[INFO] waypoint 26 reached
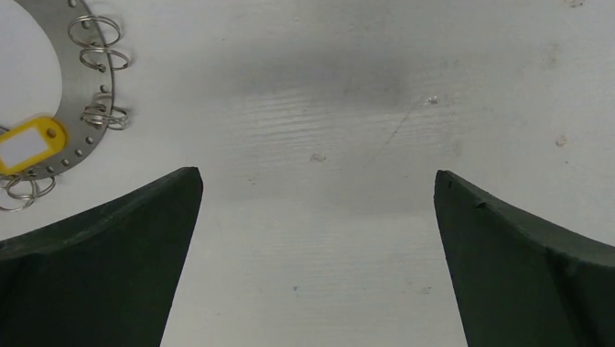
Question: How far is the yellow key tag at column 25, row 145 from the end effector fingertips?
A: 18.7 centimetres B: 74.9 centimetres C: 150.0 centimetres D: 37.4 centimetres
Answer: A

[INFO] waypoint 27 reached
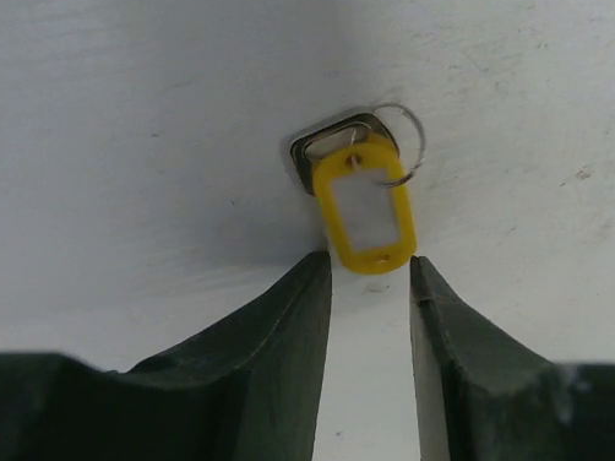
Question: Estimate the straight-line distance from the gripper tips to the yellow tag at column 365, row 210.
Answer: 1.9 centimetres

